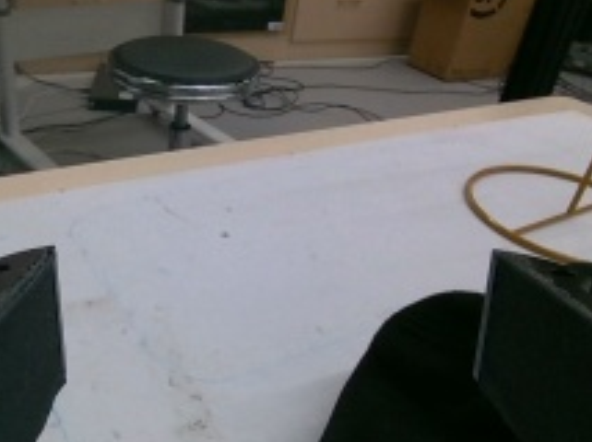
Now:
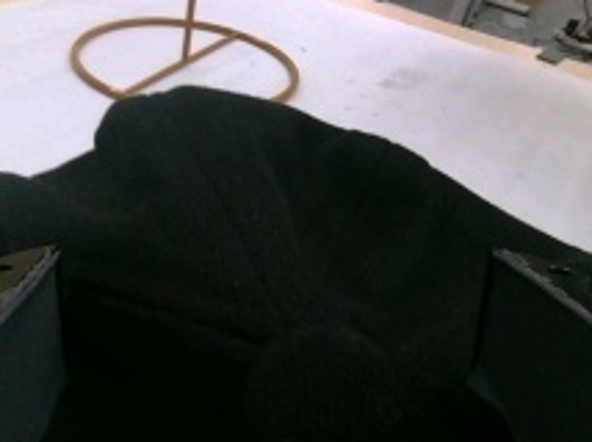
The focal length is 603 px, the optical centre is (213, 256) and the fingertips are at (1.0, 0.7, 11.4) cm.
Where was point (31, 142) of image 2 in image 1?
[431, 257]
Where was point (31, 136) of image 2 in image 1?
[431, 253]
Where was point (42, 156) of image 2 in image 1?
[441, 271]
